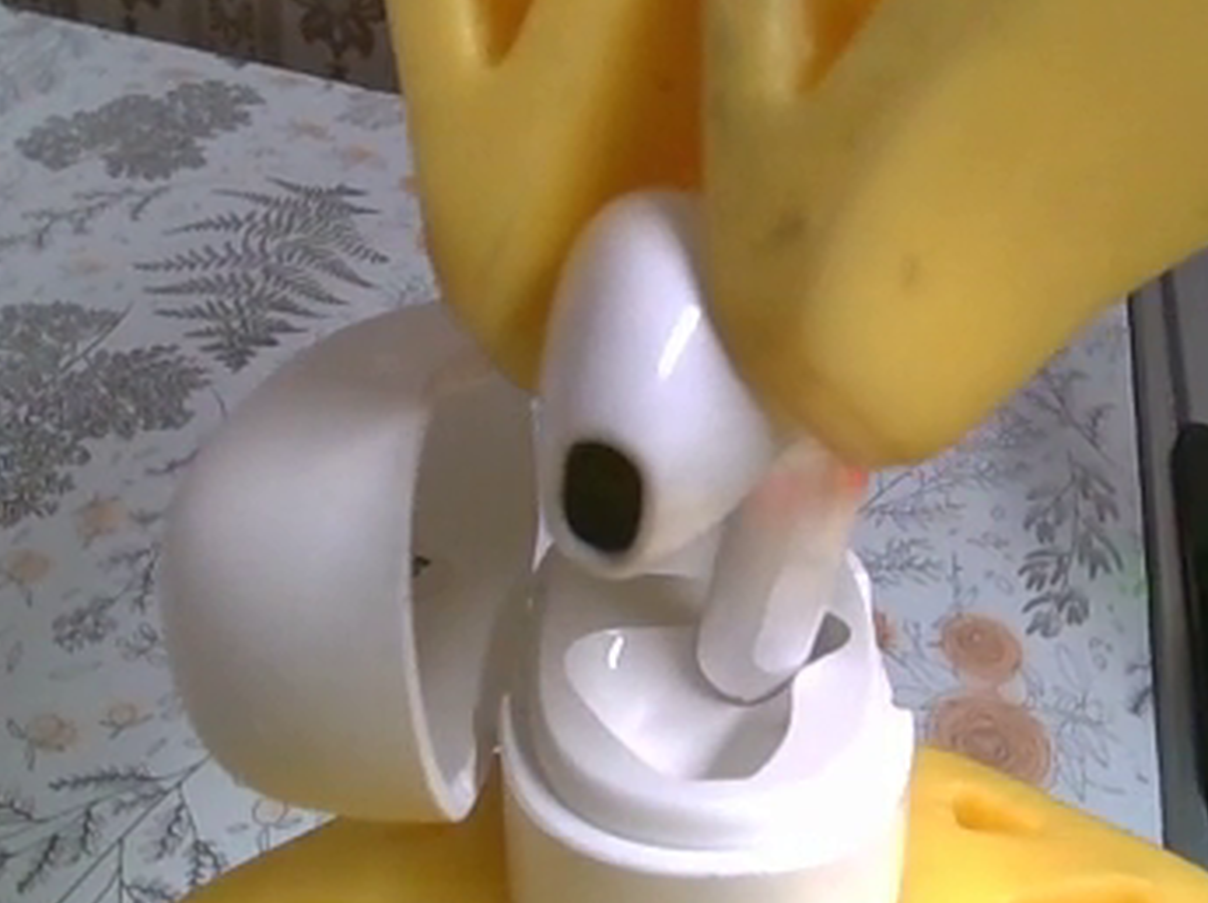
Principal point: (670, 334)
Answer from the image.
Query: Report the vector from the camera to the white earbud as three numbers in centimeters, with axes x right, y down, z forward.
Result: (-0.1, 0.2, 5.3)
